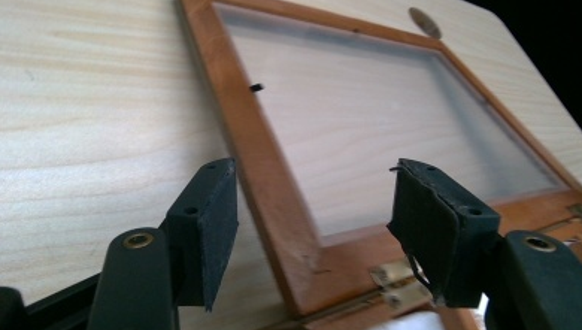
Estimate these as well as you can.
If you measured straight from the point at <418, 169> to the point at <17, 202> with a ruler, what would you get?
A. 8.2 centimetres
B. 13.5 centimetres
B
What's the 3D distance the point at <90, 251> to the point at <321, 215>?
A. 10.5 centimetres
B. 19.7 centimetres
A
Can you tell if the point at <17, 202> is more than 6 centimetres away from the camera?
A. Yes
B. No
A
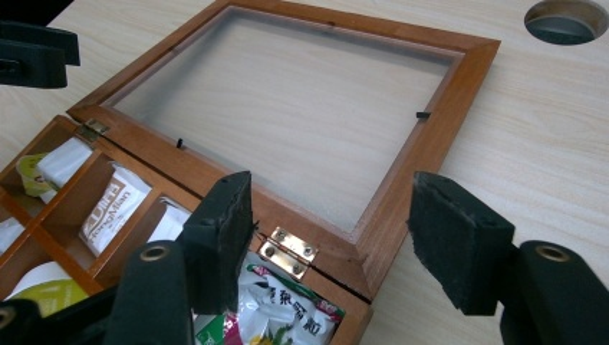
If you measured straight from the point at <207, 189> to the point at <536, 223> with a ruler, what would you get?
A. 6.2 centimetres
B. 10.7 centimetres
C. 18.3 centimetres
C
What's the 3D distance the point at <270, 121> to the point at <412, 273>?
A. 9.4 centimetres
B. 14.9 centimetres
B
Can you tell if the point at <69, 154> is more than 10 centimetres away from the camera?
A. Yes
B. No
A
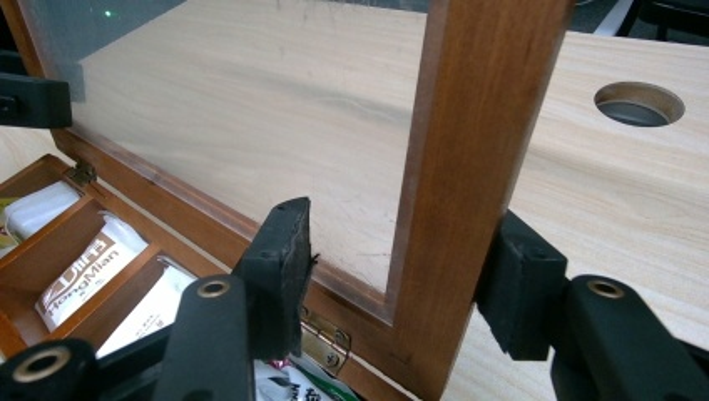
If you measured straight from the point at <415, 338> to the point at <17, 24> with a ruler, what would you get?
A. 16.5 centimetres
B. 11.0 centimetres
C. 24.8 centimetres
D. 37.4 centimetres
C
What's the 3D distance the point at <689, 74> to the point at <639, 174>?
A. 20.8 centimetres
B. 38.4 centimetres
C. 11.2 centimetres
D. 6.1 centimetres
C
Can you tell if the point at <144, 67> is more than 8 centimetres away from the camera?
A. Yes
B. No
A
